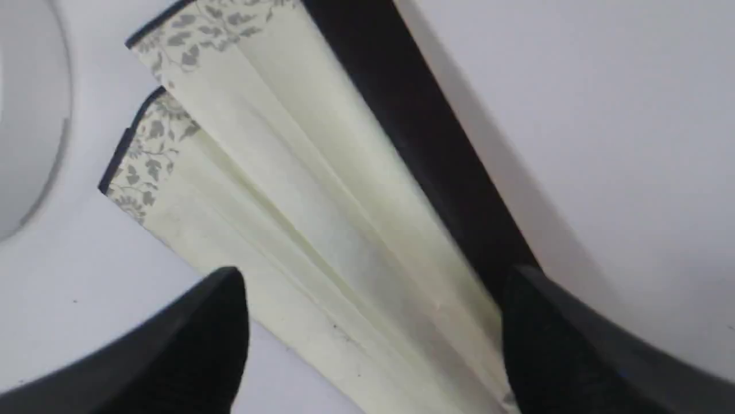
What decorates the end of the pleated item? It has a grey floral and leaf pattern.
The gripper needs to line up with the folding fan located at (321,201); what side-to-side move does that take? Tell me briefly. 18 mm left to line up with the folding fan located at (321,201).
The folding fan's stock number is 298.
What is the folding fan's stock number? 298
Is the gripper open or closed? The gripper is open, with its two fingers apart.
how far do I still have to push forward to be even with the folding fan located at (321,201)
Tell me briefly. 72 mm from the fingertips.
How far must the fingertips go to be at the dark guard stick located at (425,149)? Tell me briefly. It measures 67 mm.
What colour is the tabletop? Whitish, with a pale lilac tint
